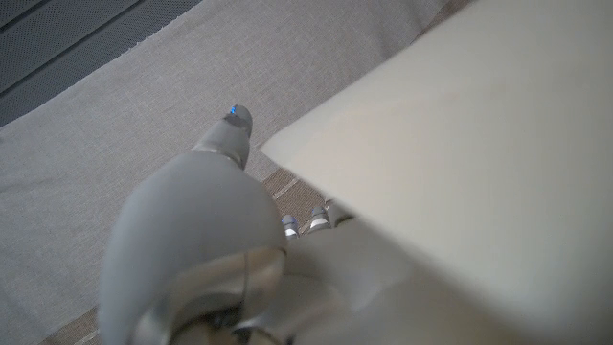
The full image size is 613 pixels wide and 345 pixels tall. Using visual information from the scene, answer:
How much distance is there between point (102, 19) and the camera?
1081 mm

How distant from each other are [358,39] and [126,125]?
72.5cm

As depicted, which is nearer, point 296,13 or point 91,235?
point 91,235

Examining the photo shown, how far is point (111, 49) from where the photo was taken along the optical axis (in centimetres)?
110.4

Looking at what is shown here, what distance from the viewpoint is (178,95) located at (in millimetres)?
624

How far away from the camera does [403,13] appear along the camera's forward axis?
0.698 meters

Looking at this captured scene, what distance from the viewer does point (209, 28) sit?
0.663 metres

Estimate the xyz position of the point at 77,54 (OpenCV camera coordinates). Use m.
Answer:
(-1.131, -0.571, 1.082)

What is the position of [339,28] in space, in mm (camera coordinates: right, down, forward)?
(120, -435, 681)

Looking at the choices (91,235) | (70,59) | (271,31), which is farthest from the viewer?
(70,59)

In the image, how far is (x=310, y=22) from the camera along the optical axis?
2.231 ft

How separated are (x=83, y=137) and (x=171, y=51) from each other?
1.083 ft

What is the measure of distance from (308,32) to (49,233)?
873mm

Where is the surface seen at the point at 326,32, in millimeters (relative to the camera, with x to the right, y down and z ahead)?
(77, -421, 677)

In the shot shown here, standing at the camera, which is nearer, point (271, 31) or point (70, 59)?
point (271, 31)

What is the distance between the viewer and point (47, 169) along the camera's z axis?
1.886 feet

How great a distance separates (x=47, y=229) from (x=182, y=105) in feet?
1.450

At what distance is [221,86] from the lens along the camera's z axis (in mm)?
634

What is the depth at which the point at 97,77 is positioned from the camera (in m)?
0.623

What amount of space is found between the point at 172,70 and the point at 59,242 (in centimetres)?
50.9

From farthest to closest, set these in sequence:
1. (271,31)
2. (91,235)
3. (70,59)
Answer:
(70,59) > (271,31) > (91,235)

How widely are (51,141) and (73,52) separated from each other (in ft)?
2.736

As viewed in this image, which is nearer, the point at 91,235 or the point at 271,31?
the point at 91,235
